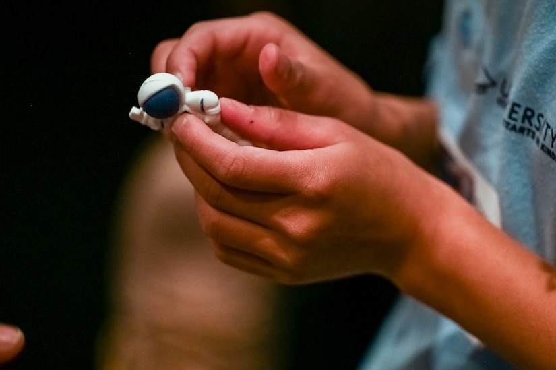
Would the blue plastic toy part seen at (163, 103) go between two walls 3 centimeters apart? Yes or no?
yes

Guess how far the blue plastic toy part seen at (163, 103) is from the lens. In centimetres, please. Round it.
29

